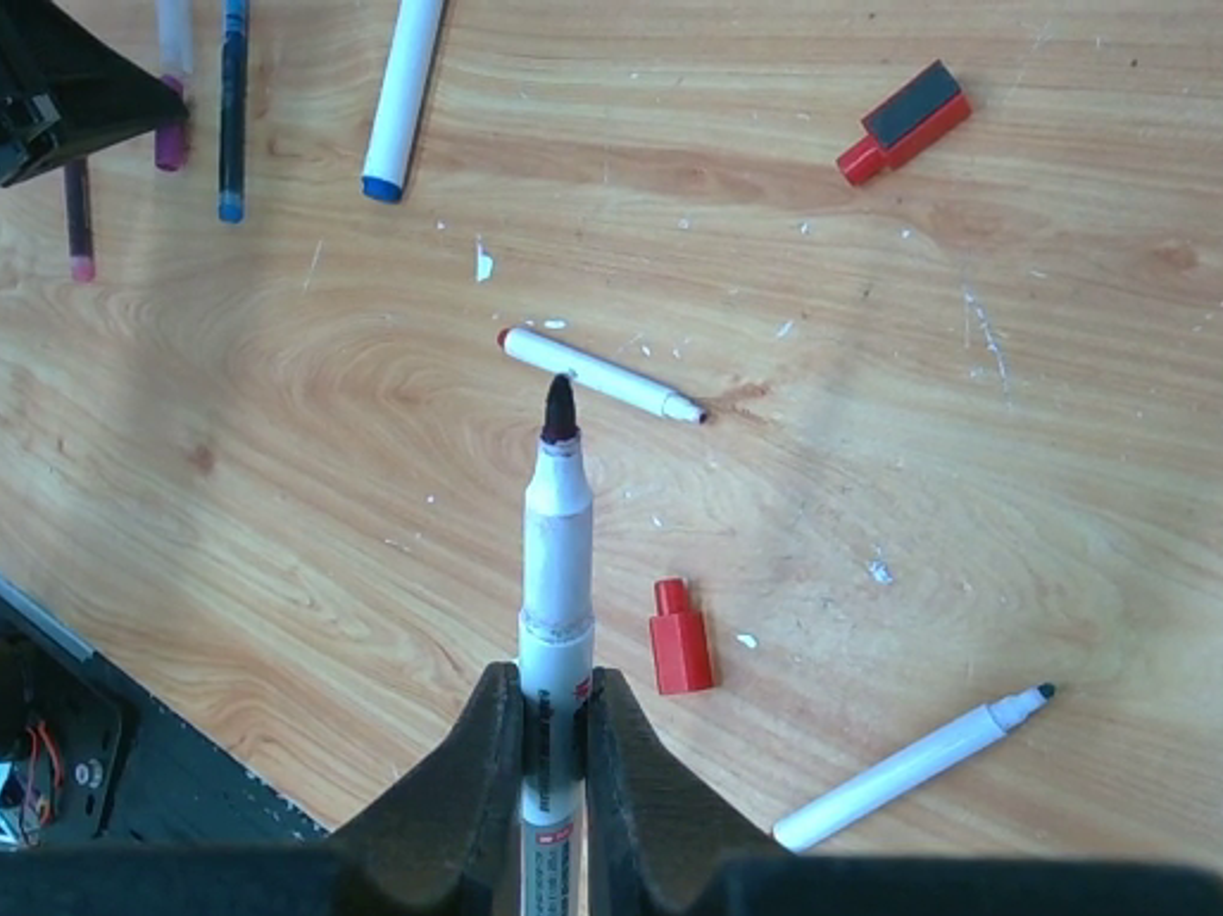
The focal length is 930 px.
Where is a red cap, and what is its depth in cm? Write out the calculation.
Position in the image: (681, 655)
Edge pixels: (670, 579), (687, 692)
Size in pixels = sqrt((687 - 670)^2 + (692 - 579)^2) = 114 px
True size: about 3.3 cm
Distance = focal length * true size / size in pixels = 930 * 3.3 / 114 = 26.9 cm
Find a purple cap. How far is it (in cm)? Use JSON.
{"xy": [170, 136], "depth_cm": 43.7}
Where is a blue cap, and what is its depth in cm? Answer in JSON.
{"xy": [386, 191], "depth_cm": 35.1}
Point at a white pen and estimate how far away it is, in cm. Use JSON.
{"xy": [529, 346], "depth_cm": 30.9}
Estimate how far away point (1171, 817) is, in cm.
20.9
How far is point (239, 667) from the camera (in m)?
0.40
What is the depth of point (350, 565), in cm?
36.4
